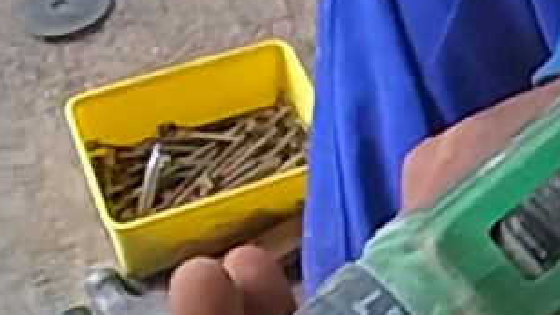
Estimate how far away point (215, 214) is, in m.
0.69
